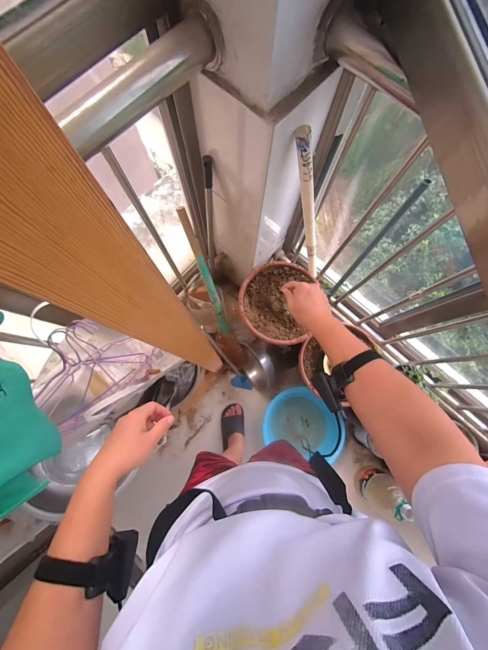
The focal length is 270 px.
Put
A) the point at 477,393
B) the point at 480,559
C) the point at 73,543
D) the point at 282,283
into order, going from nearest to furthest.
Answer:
1. the point at 480,559
2. the point at 73,543
3. the point at 282,283
4. the point at 477,393

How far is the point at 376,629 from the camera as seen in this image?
0.161 metres

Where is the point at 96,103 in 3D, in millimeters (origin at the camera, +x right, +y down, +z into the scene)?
(-204, -308, 368)

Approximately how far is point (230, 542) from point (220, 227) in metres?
1.003

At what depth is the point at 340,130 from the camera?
2.056 ft

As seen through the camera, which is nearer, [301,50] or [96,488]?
[96,488]

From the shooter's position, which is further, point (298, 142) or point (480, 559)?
point (298, 142)

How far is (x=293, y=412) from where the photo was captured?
1.306 m

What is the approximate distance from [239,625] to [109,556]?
9.26 inches

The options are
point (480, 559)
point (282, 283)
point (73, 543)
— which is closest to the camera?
point (480, 559)

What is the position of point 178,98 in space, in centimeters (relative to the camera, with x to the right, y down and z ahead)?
(-13.5, -46.9, 54.8)

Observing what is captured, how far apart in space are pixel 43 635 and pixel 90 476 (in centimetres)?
14.1

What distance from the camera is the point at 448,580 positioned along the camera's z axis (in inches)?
8.25

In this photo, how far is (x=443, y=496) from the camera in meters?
0.253

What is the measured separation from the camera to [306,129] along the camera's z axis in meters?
0.535

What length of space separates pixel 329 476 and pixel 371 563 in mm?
253

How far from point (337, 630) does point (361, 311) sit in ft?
3.739

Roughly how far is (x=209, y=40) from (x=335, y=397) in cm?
60.8

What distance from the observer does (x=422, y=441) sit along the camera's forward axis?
1.054ft

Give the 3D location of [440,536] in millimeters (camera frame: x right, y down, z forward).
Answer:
(177, 190, 238)

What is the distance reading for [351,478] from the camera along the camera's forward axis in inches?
48.71

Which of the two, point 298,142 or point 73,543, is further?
point 298,142

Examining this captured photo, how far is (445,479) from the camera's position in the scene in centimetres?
26.2
